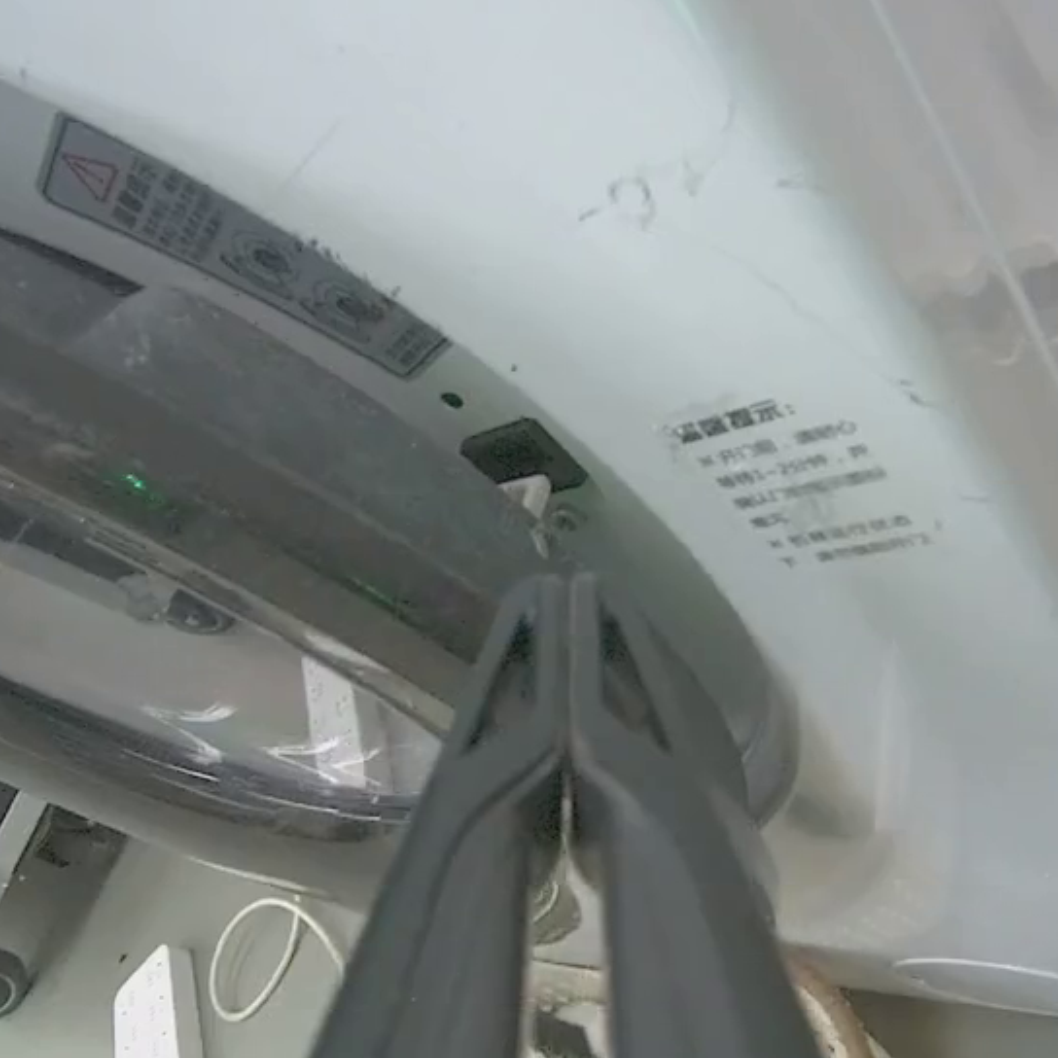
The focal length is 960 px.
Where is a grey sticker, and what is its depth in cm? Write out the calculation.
Location: (113, 185)
Opposite edges: (48, 153), (442, 349)
Size in the image = √((442 - 48)² + (349 - 153)²) = 440 px
Physical size ≈ 7.8 cm
Depth = focal length × physical size / size in the image = 960 × 7.8 / 440 = 17.0 cm
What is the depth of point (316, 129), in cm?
12.9
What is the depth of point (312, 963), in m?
0.911
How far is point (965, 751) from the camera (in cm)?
23.2
